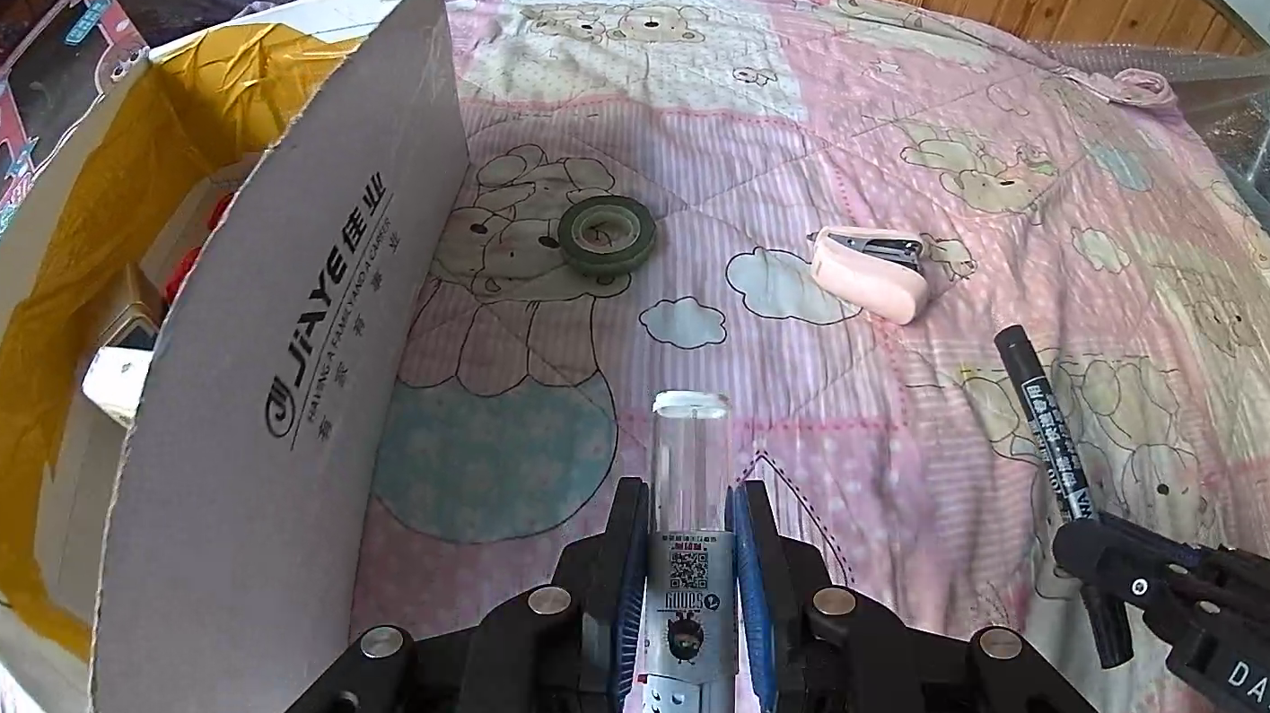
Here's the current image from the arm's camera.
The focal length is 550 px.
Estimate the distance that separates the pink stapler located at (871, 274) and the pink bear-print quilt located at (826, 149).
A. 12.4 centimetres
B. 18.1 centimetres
A
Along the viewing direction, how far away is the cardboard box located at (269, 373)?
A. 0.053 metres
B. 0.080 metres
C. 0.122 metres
C
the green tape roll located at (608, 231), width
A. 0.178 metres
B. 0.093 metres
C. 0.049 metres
C
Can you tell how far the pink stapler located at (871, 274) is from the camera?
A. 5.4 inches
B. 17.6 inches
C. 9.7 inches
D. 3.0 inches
C
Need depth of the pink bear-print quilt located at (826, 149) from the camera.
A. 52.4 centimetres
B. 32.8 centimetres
B
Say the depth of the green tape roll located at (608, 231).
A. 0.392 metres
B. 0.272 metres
B
